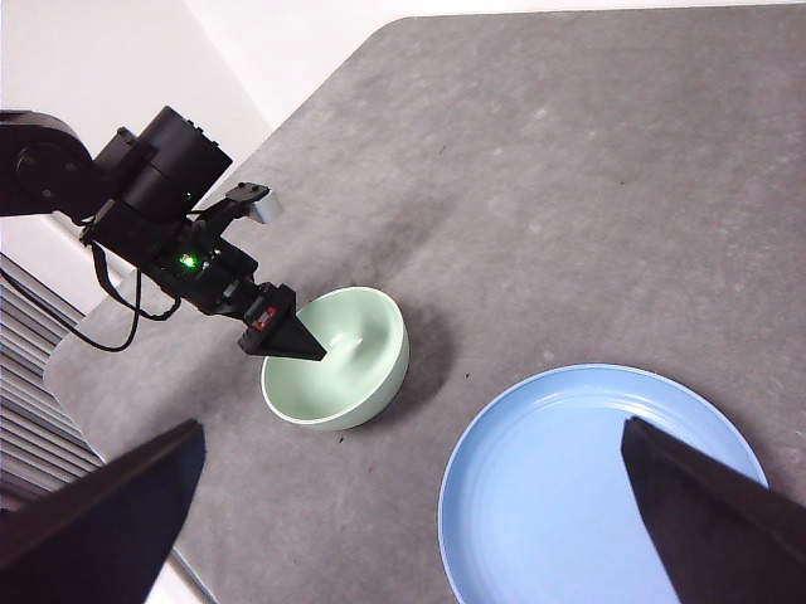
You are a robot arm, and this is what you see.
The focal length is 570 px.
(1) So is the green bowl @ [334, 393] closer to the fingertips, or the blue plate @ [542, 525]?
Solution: the blue plate
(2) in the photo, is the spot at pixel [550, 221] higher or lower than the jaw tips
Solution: higher
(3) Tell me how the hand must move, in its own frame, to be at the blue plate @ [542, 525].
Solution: right: 8.5 cm, down: 20.5 cm, forward: 19.4 cm
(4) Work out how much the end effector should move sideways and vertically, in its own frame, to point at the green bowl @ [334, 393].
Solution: left: 7.3 cm, down: 19.7 cm
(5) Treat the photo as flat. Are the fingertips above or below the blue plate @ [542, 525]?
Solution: above
